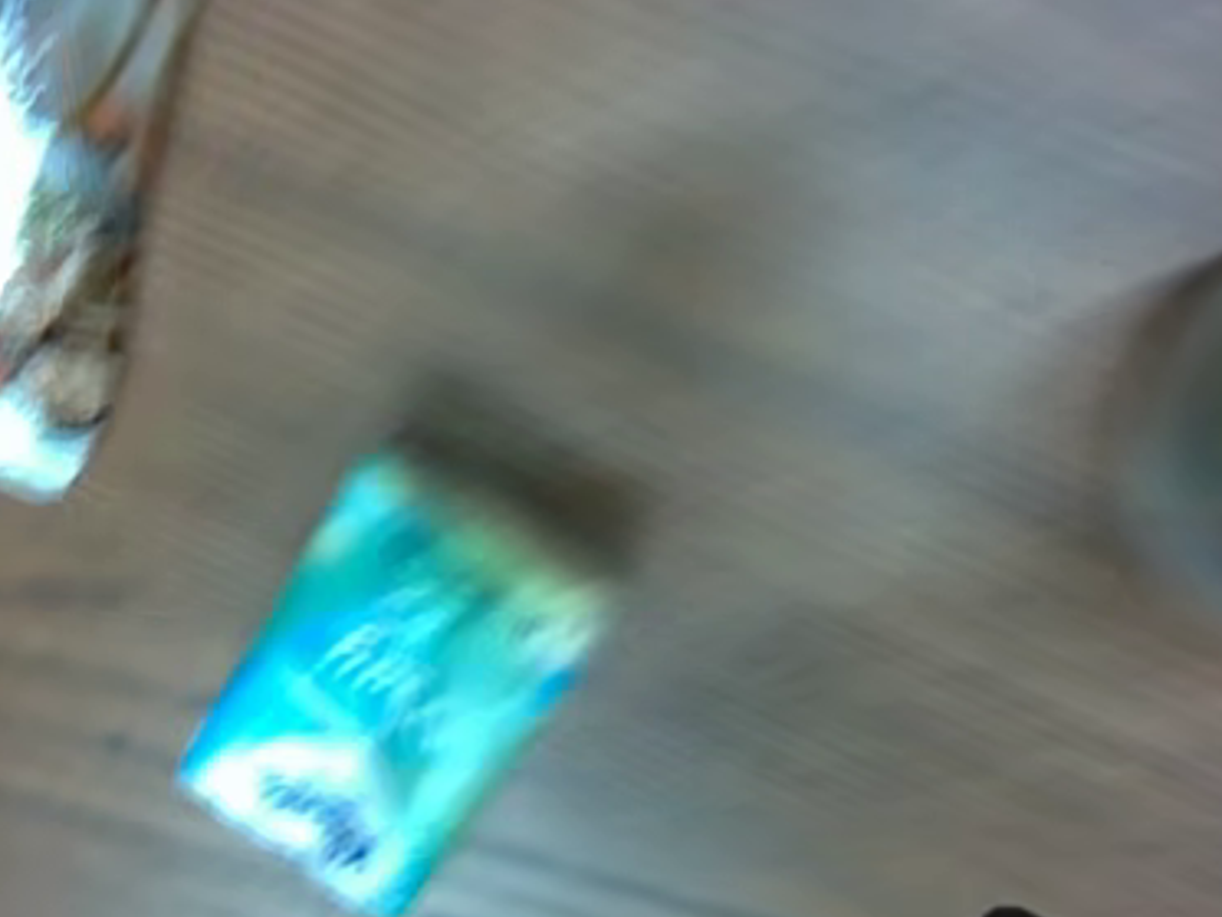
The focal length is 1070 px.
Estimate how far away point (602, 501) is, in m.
0.20
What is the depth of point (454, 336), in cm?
19.6
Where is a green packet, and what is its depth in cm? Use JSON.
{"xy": [405, 672], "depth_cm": 18.3}
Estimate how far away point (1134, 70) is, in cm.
16.4
